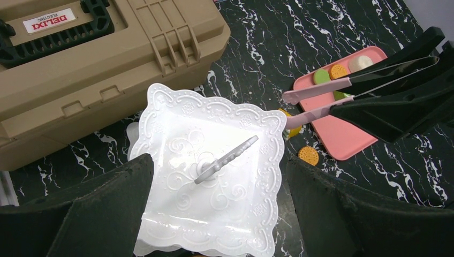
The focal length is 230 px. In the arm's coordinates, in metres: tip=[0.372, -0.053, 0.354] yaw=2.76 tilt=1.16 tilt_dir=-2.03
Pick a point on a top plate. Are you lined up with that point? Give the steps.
Top plate: pixel (214, 215)
Where the gripper would land if lowered straight down: (205, 170)
Gap right in the image ~ 0.010 m
Gap up in the image ~ -0.041 m
Image right, in the arm's axes = (cos(yaw), sin(yaw)) = (cos(2.76), sin(2.76)) = (-0.928, 0.372)
Image up, in the arm's axes = (-sin(yaw), cos(yaw)) = (-0.372, -0.928)
Move = gap right * image right + gap up * image up = 0.010 * (-0.928, 0.372) + (-0.041) * (-0.372, -0.928) = (0.006, 0.042) m
Goal = tip + move = (0.372, -0.053) + (0.006, 0.042) = (0.378, -0.011) m
Distance to move = sqrt(0.006**2 + 0.042**2) = 0.042 m
Lined up (within 0.02 m)? 0.042 >= 0.02, so no
